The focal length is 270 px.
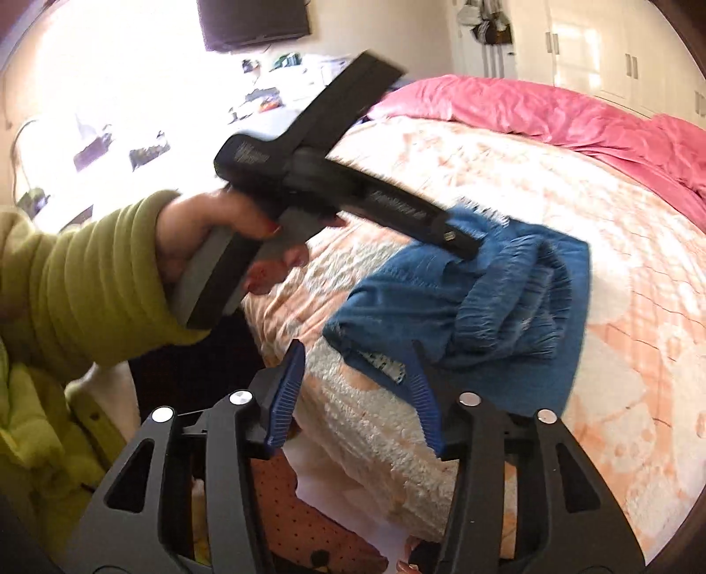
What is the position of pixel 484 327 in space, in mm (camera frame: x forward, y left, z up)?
(152, -81, -28)

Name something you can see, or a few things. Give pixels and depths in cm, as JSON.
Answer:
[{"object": "pants", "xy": [508, 300], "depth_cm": 16.1}]

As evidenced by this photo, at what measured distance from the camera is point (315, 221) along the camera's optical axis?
0.173m

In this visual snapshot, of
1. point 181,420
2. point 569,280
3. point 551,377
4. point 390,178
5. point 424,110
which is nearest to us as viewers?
point 181,420

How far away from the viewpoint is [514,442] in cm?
6.1

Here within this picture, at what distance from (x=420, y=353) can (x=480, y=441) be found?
54 mm

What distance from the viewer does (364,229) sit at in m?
0.347

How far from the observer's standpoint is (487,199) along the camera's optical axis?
1.216 ft

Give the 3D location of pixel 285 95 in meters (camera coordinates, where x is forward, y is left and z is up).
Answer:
(1.240, 0.378, 1.048)

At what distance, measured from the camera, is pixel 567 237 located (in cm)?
23.5

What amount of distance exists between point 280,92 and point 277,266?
1548 mm

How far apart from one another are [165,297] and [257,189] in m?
0.106

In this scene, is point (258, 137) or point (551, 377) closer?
point (258, 137)

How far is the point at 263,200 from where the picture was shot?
14.6cm

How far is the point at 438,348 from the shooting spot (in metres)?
0.170

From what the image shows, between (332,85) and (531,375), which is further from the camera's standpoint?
(531,375)

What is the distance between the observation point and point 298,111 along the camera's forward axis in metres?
1.308

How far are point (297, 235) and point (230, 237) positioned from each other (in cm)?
4.4
